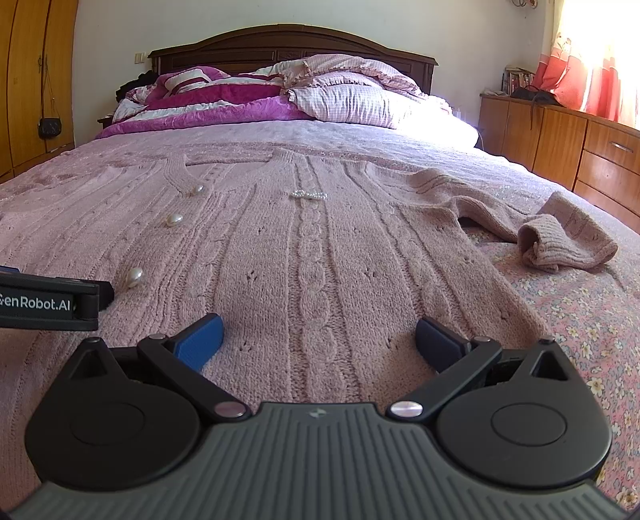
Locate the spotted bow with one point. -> Not found.
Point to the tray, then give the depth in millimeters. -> Not in view.
